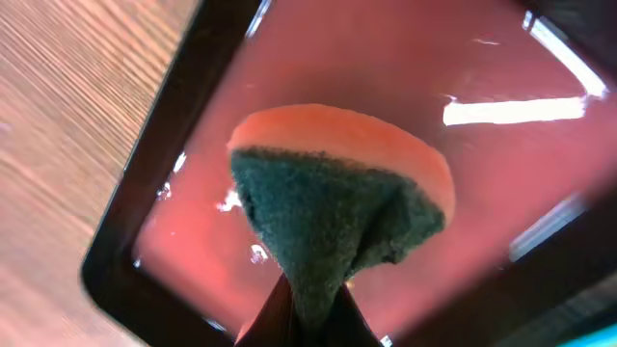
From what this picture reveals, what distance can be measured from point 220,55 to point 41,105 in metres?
0.15

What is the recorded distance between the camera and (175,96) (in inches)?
6.05

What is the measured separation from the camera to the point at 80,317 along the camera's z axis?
0.29 m

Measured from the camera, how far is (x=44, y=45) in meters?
0.20

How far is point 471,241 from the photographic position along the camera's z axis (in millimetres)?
162

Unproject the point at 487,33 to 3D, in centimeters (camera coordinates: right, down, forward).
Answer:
(7.5, -6.0, 13.1)

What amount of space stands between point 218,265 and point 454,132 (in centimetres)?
16.8

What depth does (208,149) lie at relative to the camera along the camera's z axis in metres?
0.18

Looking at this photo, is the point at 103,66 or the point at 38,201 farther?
the point at 38,201

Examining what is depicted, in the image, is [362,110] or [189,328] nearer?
[362,110]

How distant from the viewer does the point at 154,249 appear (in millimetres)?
225

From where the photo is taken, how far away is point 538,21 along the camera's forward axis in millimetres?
125

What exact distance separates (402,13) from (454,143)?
0.208ft

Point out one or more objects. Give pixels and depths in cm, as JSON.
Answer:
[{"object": "dark red tray", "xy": [540, 194], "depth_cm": 14.5}]

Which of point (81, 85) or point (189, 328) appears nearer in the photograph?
point (81, 85)

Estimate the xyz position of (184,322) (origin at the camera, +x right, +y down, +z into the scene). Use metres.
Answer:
(-0.092, 0.108, 0.227)

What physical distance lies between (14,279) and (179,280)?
0.20 m

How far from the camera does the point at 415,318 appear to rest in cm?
18.5
